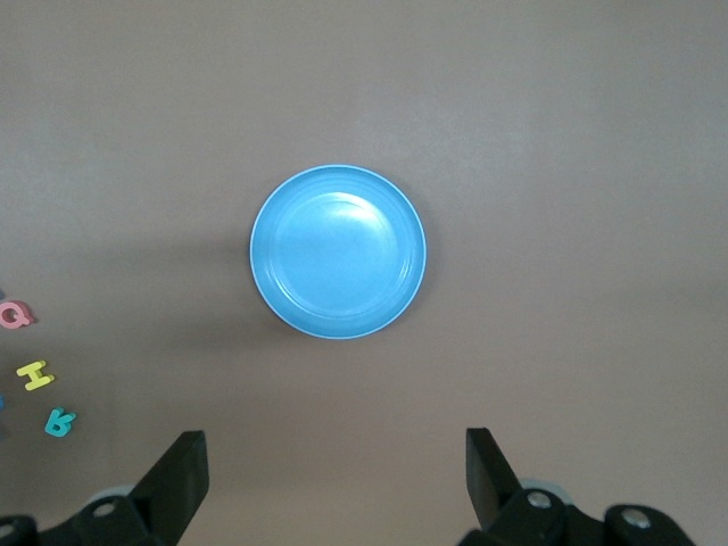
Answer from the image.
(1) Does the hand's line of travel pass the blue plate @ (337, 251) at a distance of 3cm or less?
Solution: nope
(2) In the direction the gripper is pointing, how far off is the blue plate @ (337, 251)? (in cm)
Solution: roughly 35.6cm
